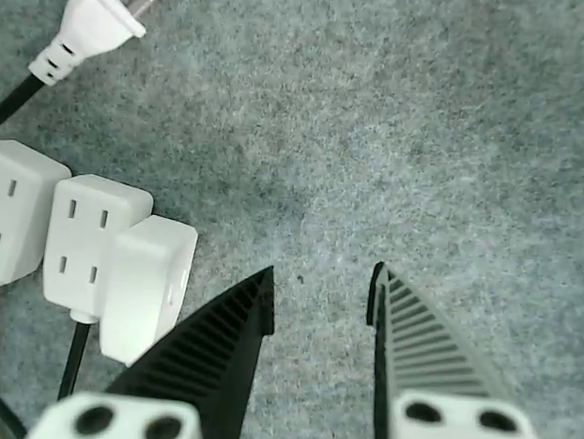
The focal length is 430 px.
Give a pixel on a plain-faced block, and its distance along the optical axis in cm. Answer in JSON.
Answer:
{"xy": [148, 284], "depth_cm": 13.9}

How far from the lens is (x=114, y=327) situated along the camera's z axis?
145mm

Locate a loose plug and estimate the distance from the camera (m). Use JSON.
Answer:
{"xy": [86, 25], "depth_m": 0.135}

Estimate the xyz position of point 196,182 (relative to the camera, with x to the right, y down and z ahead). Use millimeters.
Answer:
(-36, -14, 159)

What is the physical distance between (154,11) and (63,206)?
0.243ft

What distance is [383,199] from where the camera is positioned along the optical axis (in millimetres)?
154

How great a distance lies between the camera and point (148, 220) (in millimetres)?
152

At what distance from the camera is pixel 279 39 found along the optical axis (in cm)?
14.6

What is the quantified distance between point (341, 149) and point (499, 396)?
0.308 ft

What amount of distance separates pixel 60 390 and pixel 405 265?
0.471ft

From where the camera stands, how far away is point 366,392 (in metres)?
0.168

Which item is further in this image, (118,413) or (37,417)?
(37,417)

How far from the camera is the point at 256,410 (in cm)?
17.5

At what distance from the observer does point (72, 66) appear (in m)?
0.142

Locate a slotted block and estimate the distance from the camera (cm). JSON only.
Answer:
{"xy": [92, 242], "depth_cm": 14.7}

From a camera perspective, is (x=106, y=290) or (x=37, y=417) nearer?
(x=106, y=290)

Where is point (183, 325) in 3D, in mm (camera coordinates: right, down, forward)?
(-26, 25, 101)

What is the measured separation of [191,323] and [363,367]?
88 mm

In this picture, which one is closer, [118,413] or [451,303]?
[118,413]

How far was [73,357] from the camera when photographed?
0.169 m
